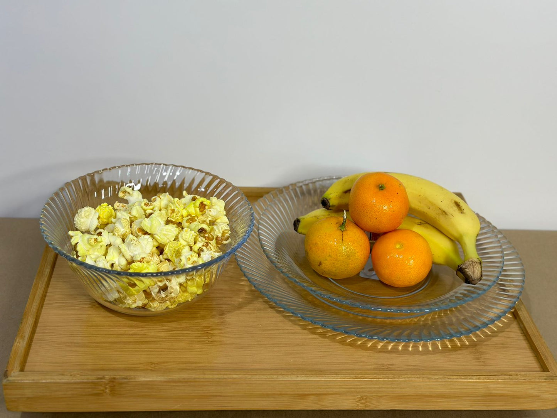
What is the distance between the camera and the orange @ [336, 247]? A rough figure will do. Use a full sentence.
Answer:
Seen from the camera, the orange @ [336, 247] lies at a depth of 0.71 meters.
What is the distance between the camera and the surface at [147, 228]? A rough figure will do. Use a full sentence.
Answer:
Seen from the camera, the surface at [147, 228] lies at a depth of 0.69 meters.
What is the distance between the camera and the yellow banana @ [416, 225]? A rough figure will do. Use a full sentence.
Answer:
Seen from the camera, the yellow banana @ [416, 225] lies at a depth of 0.77 meters.
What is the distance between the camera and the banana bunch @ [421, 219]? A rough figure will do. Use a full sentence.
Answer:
Seen from the camera, the banana bunch @ [421, 219] lies at a depth of 0.78 meters.
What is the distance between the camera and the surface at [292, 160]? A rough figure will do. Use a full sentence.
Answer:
Seen from the camera, the surface at [292, 160] lies at a depth of 0.87 meters.
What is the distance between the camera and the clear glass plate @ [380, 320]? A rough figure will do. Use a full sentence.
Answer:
Seen from the camera, the clear glass plate @ [380, 320] lies at a depth of 0.70 meters.
